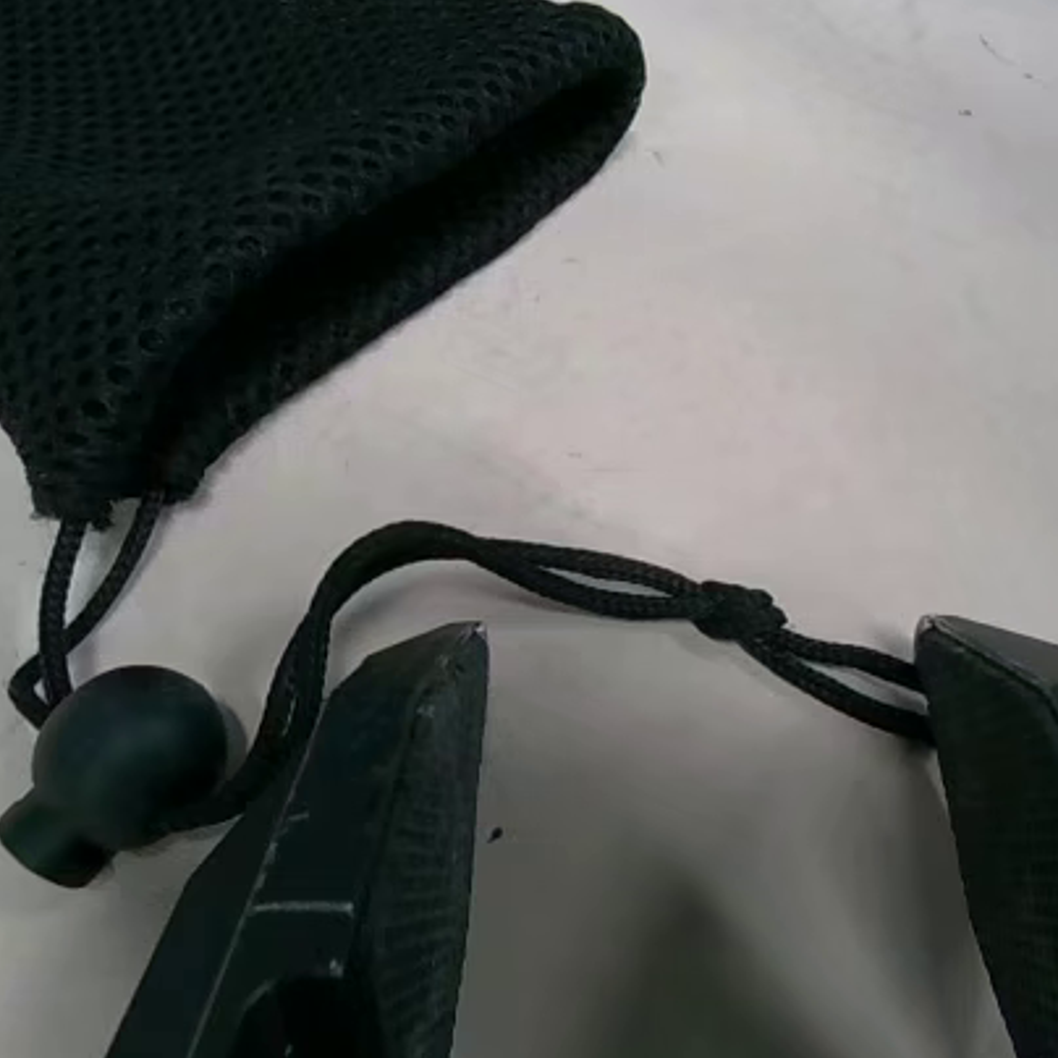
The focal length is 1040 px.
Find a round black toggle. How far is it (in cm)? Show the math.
Pixel: (108, 768)
Endpoints: (20, 864), (200, 684)
Size in the image = sqrt((200 - 20)^2 + (864 - 684)^2) = 255 px
Actual size: about 2.2 cm
Distance = focal length * actual size / size in the image = 1040 * 2.2 / 255 = 9.0 cm
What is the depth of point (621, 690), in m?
0.107
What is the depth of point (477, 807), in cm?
9.9
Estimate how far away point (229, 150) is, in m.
0.133
